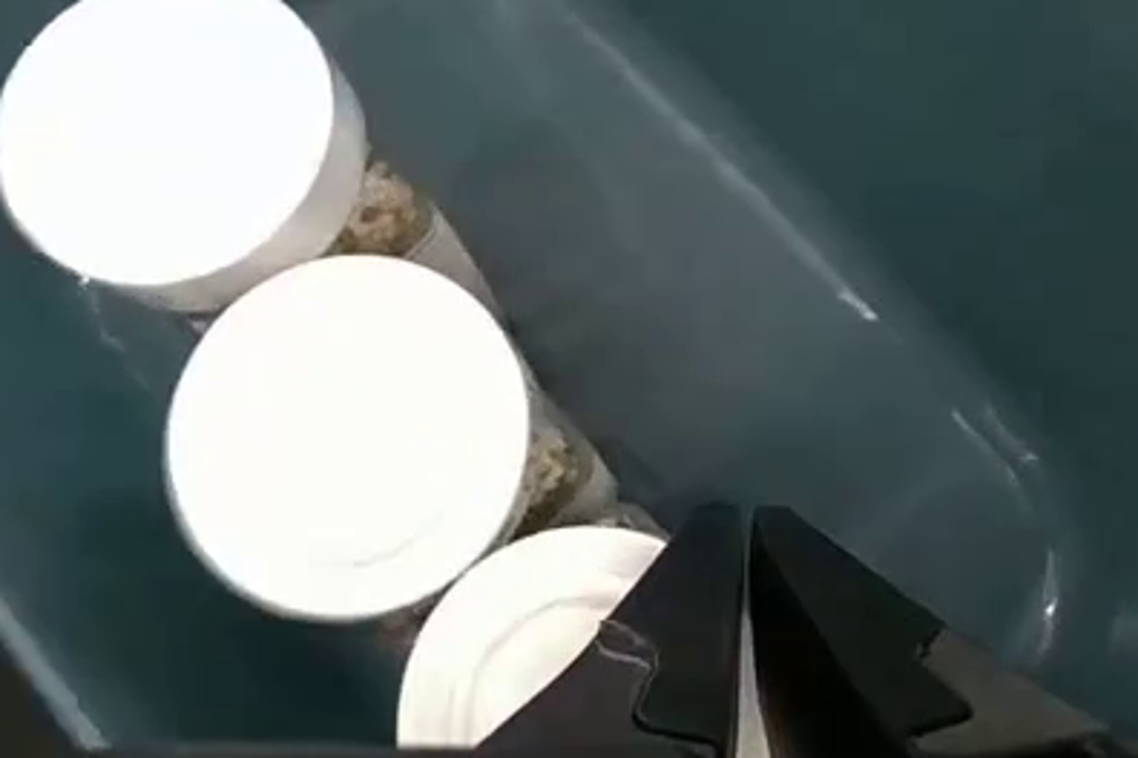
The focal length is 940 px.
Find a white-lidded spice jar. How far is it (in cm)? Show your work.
Location: (352, 432)
Edge pixels: (165, 439), (530, 439)
Size in pixels = 530 - 165 = 365 px
Physical size: about 4.6 cm
Distance from the camera = focal length * physical size / size in pixels = 940 * 4.6 / 365 = 11.8 cm
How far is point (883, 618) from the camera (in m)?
0.076
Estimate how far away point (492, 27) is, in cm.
23.7
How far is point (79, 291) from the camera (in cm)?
22.2
